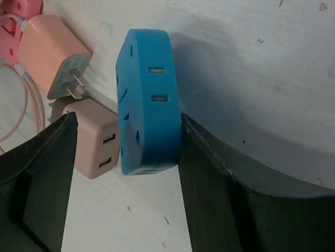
> What distance separates the blue plug at (146, 103) from the camera, in inches? Just the number.
5.0
> Is the fingertip distance to the beige USB block at (93, 143) shorter than 4 in?
yes
> What's the lateral misalignment of the blue plug at (146, 103) relative to the jaws, in inches?
0.3 to the right
